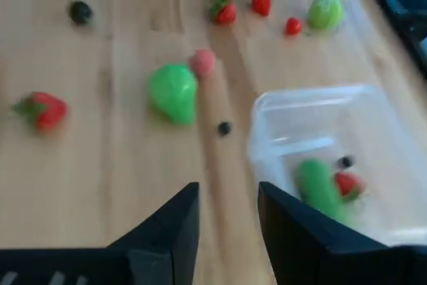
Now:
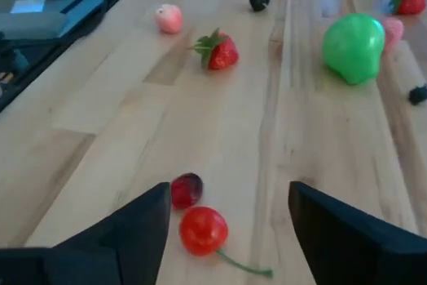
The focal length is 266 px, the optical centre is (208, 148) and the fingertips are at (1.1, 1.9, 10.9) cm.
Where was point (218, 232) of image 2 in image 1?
out of view
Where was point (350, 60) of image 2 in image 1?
[171, 106]
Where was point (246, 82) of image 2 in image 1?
[81, 133]
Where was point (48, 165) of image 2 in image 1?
out of view
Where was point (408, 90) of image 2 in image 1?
[217, 123]
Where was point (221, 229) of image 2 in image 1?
out of view
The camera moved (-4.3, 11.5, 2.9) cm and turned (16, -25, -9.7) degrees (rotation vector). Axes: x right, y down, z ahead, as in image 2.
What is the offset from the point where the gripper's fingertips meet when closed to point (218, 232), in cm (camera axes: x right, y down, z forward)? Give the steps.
In image 1: out of view, so can't triangulate
Depth ≈ 13.8 cm
Right of the camera = (x - centre x) · depth / focal length = (218 - 208) · 13.8 / 266 = 0.5 cm
Down from the camera = (y - centre y) · depth / focal length = (232 - 148) · 13.8 / 266 = 4.4 cm
From the fingertips = (right, down, depth) - fingertips = (0.5, 4.4, 13.8) - (1.1, 1.9, 10.9) = (-0.6, 2.5, 2.9) cm
Is that point where the fingertips would close? no
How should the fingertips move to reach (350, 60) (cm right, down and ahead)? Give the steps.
In image 1: (171, 106)
Lens distortion: small
Without the rotation = (171, 106) rotated by (-16, 25, 9.7) degrees = (291, 186)
Shift in y = 186 - 60 = 126 px
Pixels from centre = 186 - 148 = 38 px
Depth = (focal length · move down - pixels from centre · move ahead) / shift = (266 · 11.5 - 38 · 2.9) / 126 = (3059 - 110.2) / 126 = 2948.8 / 126 = 23.4 cm
Right of the camera ≈ 12.7 cm
Down from the camera ≈ -7.8 cm
From the fingertips = (right, down, depth) - fingertips = (12.7, -7.8, 23.4) - (1.1, 1.9, 10.9) = (11.6, -9.7, 12.5) cm
Is that point where the fingertips would close? no
